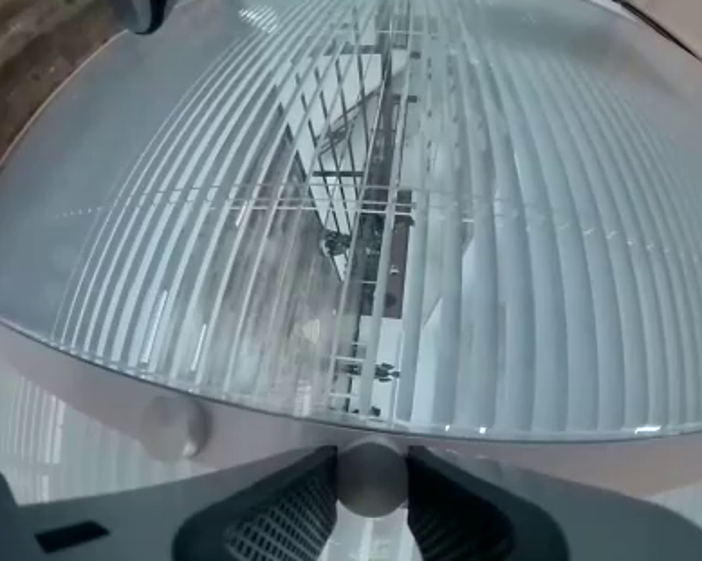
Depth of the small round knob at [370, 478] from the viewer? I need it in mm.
That's 97 mm.
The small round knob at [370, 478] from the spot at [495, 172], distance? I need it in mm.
Around 234 mm.
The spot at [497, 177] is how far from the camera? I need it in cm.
I'd say 20.2 cm.
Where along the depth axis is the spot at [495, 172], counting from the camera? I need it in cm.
Roughly 20.5 cm from the viewpoint.
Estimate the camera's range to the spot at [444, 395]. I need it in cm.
It's 13.8 cm away.
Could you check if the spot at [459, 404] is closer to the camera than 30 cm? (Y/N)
Y
